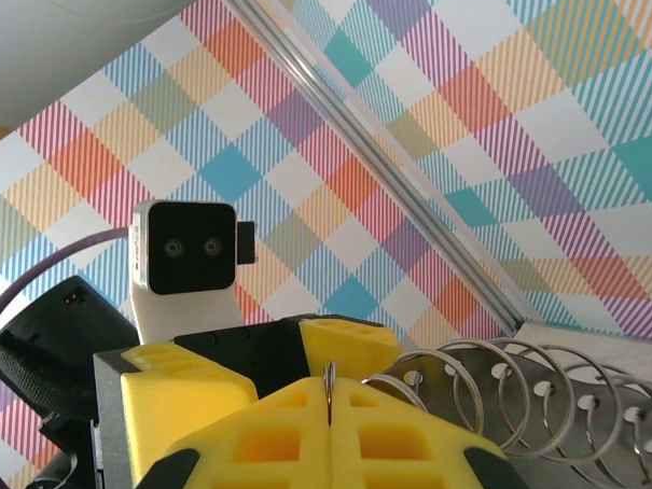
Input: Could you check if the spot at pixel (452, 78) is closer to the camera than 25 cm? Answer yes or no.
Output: No.
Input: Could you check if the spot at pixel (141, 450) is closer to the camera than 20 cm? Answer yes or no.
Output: Yes.
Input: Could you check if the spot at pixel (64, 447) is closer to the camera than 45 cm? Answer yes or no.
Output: Yes.
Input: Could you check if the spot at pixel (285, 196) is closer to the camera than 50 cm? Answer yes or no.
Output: No.
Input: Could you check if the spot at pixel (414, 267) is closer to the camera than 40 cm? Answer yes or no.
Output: No.
